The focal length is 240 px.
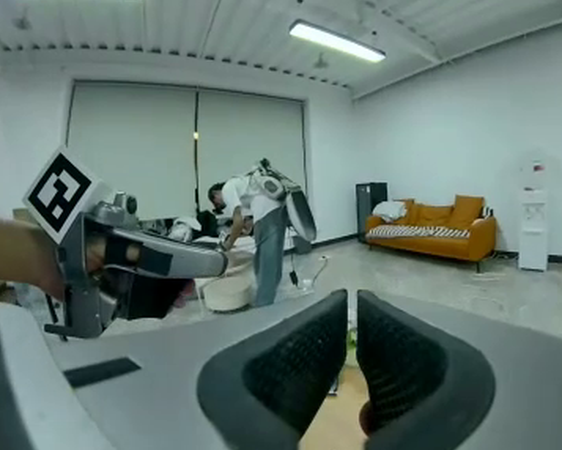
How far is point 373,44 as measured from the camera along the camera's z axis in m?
2.29

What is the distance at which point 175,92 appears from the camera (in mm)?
3080

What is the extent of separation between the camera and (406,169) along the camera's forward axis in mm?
3182

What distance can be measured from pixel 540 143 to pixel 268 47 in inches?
138.82

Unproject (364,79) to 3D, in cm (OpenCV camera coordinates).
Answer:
(131.6, -248.1, 337.3)

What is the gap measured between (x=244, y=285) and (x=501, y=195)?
9.847 ft

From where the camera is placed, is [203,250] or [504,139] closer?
[203,250]

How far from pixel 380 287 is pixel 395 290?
17.6cm

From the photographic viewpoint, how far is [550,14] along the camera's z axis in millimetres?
734

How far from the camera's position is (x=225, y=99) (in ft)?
10.97

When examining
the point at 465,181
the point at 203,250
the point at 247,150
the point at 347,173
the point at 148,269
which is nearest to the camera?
the point at 148,269

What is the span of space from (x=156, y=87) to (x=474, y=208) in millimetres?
4523

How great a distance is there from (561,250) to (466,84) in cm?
236.8

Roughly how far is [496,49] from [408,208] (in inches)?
99.28

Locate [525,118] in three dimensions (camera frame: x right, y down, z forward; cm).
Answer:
(257.9, -106.6, 148.9)

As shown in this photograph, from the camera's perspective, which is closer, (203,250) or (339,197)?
(203,250)

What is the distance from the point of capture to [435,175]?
2.75 metres

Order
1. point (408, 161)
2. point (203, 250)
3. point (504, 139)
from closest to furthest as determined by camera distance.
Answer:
1. point (203, 250)
2. point (504, 139)
3. point (408, 161)

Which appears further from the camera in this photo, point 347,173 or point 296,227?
point 347,173

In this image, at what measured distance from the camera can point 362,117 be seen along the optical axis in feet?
12.51

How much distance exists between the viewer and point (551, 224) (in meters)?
1.48

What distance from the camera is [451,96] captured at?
2259 millimetres

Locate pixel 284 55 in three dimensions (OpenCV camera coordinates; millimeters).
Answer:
(-86, -2288, 2808)
